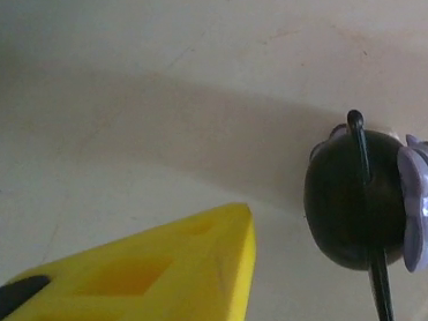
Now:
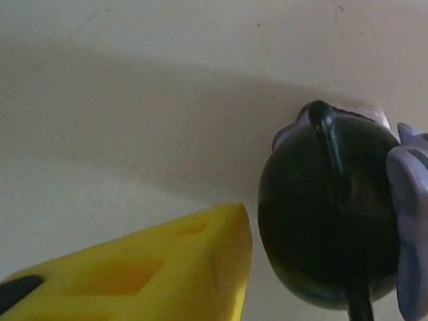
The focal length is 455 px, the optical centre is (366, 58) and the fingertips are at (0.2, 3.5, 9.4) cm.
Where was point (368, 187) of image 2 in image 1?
[383, 176]
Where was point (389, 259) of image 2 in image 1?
[398, 231]
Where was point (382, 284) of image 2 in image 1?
[393, 251]
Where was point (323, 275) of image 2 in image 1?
[352, 238]
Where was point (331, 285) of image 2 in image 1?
[357, 246]
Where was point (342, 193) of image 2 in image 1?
[366, 176]
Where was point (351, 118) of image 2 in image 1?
[371, 132]
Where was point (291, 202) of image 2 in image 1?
[328, 187]
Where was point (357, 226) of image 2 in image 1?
[376, 203]
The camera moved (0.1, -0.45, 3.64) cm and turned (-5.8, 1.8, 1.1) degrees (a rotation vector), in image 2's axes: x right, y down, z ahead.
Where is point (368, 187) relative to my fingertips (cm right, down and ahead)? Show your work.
In image 1: (383, 176)
Lens distortion: small
Without the rotation = (383, 176) rotated by (5.8, -1.8, -1.1) degrees = (370, 128)
Shift in y = 128 - 187 = -59 px
Pixels from centre = 128 - 58 = 70 px
Depth = (focal length * move down - pixels from centre * move ahead) / shift = (455 * (-0.45) - 70 * 3.64) / (-59) = (-204.75 - 254.8) / (-59) = -459.55 / (-59) = 7.8 cm
Right of the camera = (x - centre x) * depth / focal length = (368 - 366) * 7.8 / 455 = 0.0 cm
Down from the camera = (y - centre y) * depth / focal length = (187 - 58) * 7.8 / 455 = 2.2 cm
Offset = (right, down, depth) - fingertips = (0.0, 2.2, 7.8) - (0.2, 3.5, 9.4) = (-0.2, -1.3, -1.6) cm
If I closed now, would that point be between the fingertips? no
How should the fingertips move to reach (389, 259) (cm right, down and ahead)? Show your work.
In image 1: (398, 231)
Lens distortion: small
Without the rotation = (398, 231) rotated by (5.8, -1.8, -1.1) degrees = (386, 179)
Shift in y = 179 - 259 = -80 px
Pixels from centre = 179 - 58 = 121 px
Depth = (focal length * move down - pixels from centre * move ahead) / shift = (455 * (-0.45) - 121 * 3.64) / (-80) = (-204.75 - 440.44) / (-80) = -645.19 / (-80) = 8.1 cm
Right of the camera = (x - centre x) * depth / focal length = (389 - 366) * 8.1 / 455 = 0.4 cm
Down from the camera = (y - centre y) * depth / focal length = (259 - 58) * 8.1 / 455 = 3.6 cm
Offset = (right, down, depth) - fingertips = (0.4, 3.6, 8.1) - (0.2, 3.5, 9.4) = (0.2, 0.1, -1.3) cm
If I closed now, would that point be between the fingertips? yes
